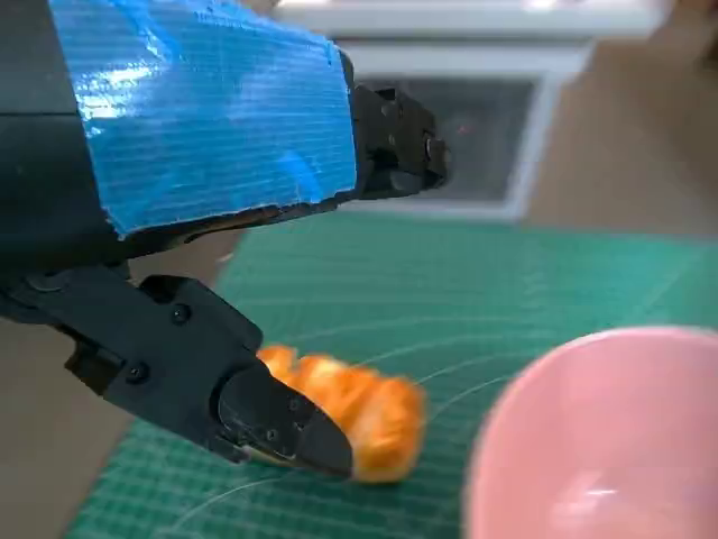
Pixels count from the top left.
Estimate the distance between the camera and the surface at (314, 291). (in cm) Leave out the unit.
35.3
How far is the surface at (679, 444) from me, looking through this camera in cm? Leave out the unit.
21.0
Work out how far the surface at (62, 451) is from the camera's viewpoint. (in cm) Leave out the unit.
26.4
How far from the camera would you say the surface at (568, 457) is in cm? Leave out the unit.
20.4
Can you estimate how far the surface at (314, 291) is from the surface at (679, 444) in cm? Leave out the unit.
24.7
